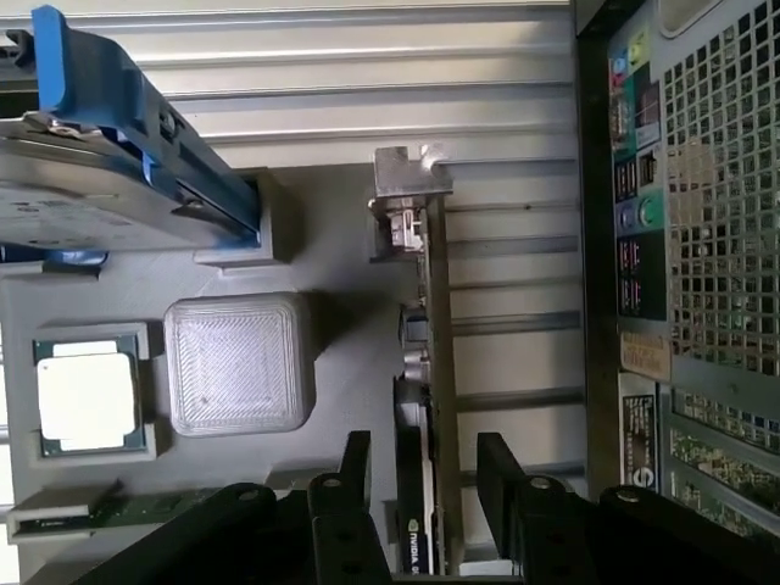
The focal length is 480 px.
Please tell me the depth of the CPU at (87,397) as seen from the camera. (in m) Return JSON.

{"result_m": 0.216}

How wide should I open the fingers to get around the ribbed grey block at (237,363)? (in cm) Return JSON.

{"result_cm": 2.9}

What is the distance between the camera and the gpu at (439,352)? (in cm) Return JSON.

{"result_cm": 16.3}

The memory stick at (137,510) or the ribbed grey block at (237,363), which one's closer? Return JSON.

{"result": "ribbed grey block"}

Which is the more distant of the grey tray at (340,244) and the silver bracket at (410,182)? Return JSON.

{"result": "grey tray"}

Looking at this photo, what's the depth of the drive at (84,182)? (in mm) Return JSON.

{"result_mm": 110}

